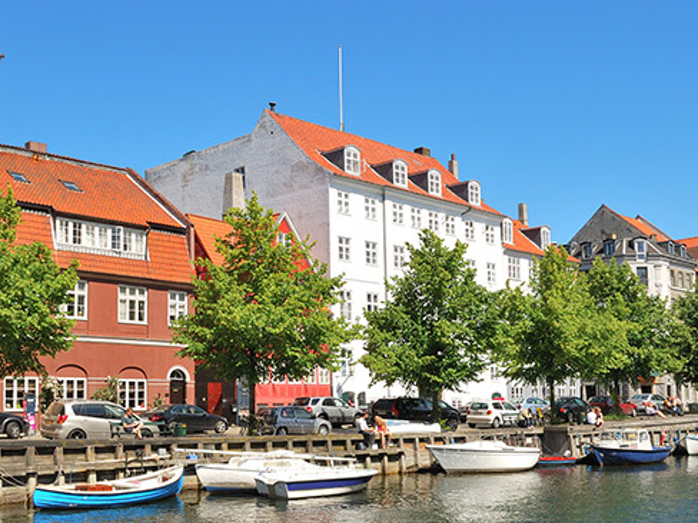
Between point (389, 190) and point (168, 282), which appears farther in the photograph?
point (389, 190)

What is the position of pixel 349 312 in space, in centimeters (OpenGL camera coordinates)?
(4, -330, -6527)

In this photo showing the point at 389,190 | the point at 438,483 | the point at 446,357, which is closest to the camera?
the point at 438,483

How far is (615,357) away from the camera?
60277 mm

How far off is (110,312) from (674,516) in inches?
1202

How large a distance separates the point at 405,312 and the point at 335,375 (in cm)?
1216

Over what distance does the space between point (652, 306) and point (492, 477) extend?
32650 mm

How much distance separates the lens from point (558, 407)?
198 ft

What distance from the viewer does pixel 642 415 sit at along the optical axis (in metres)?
69.5

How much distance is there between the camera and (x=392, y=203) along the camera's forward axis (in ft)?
229

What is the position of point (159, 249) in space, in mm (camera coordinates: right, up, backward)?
(-10588, 679, -55798)

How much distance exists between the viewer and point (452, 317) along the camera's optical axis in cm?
5247

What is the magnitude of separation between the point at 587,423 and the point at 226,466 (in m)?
28.6

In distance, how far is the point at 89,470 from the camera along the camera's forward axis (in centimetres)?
3449

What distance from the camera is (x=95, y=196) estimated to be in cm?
5526

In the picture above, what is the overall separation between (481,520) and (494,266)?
4938cm

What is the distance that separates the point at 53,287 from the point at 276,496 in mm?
11322

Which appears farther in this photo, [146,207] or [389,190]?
[389,190]

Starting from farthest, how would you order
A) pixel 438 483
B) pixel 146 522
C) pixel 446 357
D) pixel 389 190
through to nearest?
1. pixel 389 190
2. pixel 446 357
3. pixel 438 483
4. pixel 146 522

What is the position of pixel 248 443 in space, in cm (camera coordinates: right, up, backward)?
(-403, -728, -3997)

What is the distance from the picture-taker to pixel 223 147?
7201 cm

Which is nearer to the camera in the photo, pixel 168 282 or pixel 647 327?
pixel 168 282

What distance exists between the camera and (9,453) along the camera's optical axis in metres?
32.8
